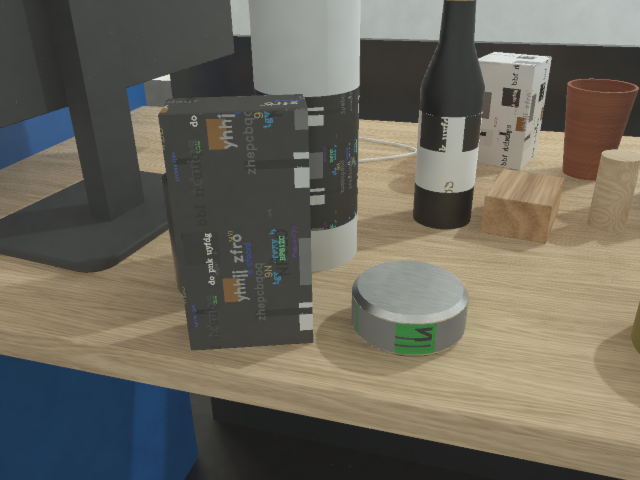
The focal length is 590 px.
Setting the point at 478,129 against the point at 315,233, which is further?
the point at 478,129

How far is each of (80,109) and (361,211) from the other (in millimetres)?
298

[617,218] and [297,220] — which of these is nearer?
[297,220]

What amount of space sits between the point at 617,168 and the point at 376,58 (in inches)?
23.30

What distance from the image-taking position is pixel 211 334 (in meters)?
0.419

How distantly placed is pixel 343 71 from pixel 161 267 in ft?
0.780

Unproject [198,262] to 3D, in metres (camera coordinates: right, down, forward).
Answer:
(-0.081, 0.015, 0.393)

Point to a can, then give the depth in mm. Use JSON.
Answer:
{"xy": [409, 308], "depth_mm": 407}

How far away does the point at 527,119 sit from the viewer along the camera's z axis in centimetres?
71.6

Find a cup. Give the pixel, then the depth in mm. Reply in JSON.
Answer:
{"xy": [594, 123], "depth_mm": 677}

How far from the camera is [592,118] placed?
0.675 meters

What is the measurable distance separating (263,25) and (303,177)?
0.474 ft

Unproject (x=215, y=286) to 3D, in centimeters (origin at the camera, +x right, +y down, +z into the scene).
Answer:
(-7.1, 3.2, 40.2)

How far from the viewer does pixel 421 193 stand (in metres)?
0.595

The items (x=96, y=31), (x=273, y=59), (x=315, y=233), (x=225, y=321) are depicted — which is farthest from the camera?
(x=96, y=31)

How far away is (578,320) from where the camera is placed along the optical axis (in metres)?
0.451

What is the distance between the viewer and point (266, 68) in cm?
45.7

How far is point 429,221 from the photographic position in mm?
599

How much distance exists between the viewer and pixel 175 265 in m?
0.487
